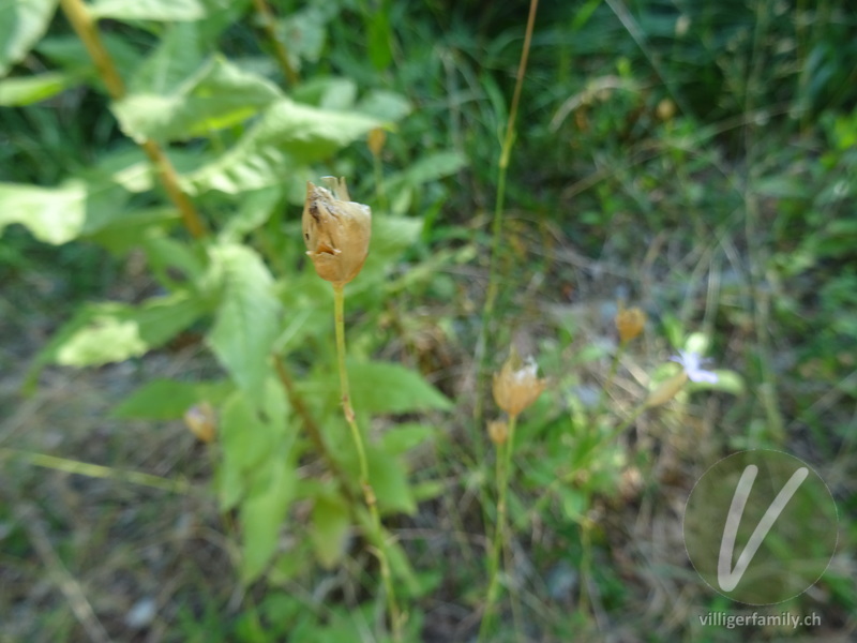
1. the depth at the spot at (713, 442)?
0.25 m
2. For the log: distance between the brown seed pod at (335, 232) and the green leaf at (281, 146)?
0.08 m
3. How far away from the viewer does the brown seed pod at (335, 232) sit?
0.12 m
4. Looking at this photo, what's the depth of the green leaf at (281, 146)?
0.19 m
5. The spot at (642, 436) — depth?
0.26 m
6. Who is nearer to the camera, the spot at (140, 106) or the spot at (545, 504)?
the spot at (140, 106)
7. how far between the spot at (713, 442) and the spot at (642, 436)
0.02 m
